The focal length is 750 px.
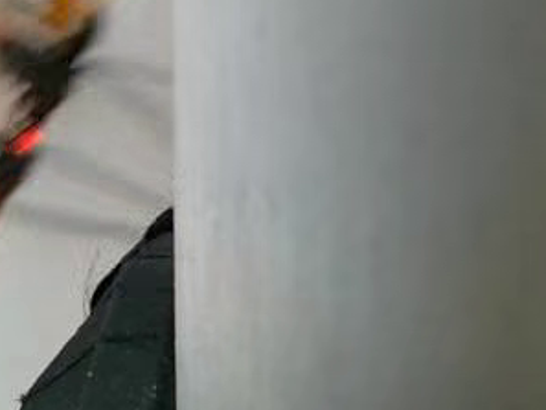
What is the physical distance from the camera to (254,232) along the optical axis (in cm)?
5.5

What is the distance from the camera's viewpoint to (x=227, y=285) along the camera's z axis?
0.06m

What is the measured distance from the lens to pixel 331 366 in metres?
0.05

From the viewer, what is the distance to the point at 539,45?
5.5cm

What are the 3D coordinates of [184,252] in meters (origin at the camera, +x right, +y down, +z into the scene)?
(-0.007, 0.004, 0.060)

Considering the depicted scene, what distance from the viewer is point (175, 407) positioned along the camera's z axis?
65mm

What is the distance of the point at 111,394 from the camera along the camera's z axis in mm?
64

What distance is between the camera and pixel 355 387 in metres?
0.06

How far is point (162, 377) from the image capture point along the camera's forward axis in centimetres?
6.5

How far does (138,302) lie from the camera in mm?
73
